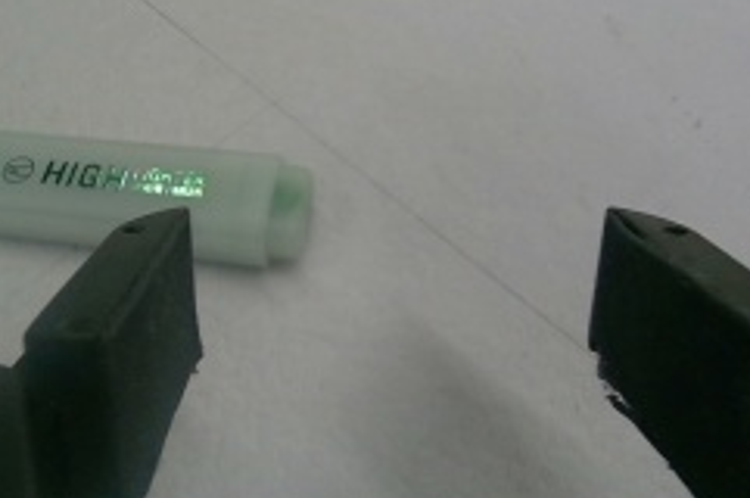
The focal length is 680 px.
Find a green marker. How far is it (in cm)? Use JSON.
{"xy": [48, 188], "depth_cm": 14.9}
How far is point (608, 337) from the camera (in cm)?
9.6
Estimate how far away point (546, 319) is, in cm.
14.8
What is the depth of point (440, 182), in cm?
16.7
